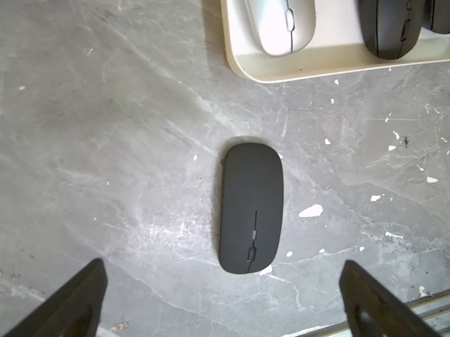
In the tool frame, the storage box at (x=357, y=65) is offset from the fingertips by 0.14 m to the right, 0.04 m up and 0.18 m forward.
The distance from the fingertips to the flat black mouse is 0.11 m.
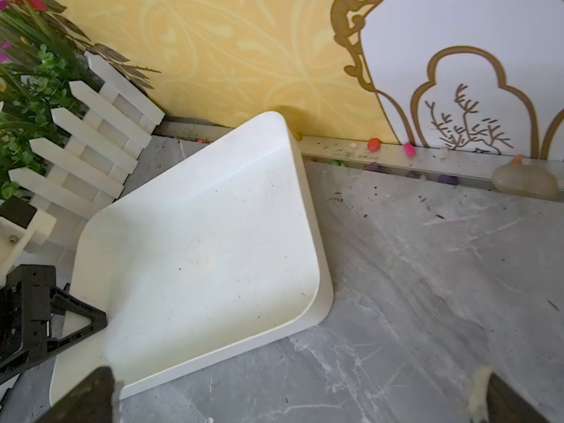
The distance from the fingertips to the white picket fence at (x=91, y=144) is 0.43 m.
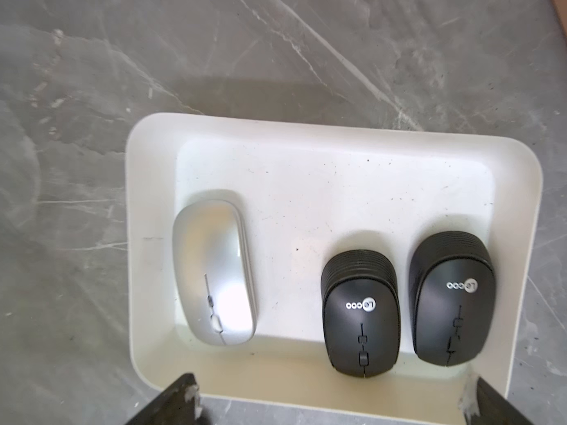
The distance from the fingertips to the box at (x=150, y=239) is 0.20 m.
